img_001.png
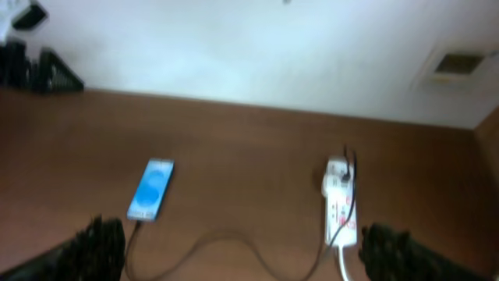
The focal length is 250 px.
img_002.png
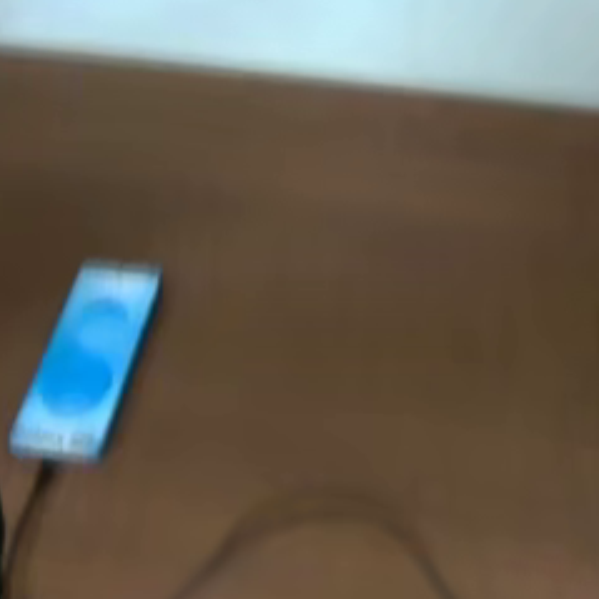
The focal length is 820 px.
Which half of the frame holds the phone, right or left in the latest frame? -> Left
